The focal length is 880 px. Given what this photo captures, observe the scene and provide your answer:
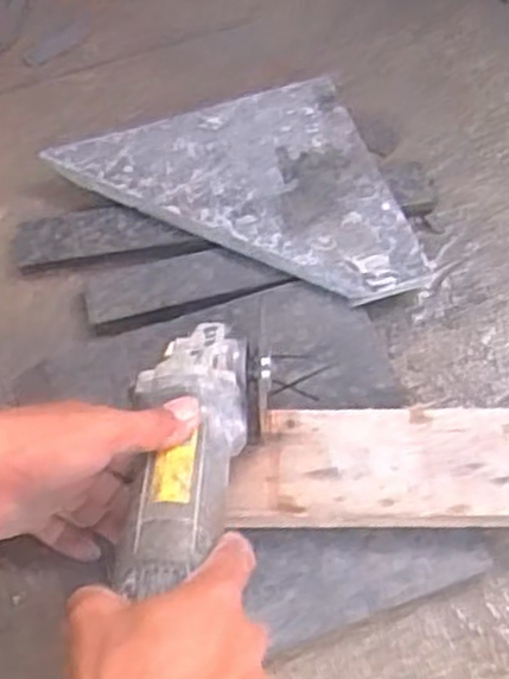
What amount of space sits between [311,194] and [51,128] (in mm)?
267

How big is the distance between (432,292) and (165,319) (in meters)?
0.222

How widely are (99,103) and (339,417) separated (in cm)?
40.8

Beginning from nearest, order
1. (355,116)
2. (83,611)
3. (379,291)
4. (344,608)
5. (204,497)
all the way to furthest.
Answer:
1. (83,611)
2. (204,497)
3. (344,608)
4. (379,291)
5. (355,116)

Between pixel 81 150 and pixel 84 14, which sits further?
pixel 84 14

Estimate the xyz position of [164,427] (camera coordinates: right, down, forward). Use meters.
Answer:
(-0.052, 0.051, 0.510)

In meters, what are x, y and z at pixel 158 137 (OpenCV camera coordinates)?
(-0.085, -0.179, 0.767)

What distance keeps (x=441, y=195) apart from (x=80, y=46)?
1.277ft

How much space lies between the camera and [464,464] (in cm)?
60.3

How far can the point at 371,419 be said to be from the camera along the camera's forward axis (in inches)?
24.66

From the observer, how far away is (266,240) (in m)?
0.714

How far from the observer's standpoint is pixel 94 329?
715 mm

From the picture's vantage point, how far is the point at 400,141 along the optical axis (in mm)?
800

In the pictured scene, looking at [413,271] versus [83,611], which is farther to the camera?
[413,271]

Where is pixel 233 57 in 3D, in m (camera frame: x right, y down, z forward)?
(-0.021, -0.280, 0.859)

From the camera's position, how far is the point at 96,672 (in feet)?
1.256

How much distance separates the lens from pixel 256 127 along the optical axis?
0.772 meters

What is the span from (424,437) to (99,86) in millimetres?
474

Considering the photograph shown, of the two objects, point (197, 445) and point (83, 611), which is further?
point (197, 445)

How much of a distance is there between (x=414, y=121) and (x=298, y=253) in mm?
205

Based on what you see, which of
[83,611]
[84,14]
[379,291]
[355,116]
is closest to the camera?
[83,611]

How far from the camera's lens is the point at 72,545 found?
1.863 feet

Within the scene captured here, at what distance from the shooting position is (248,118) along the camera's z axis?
780mm
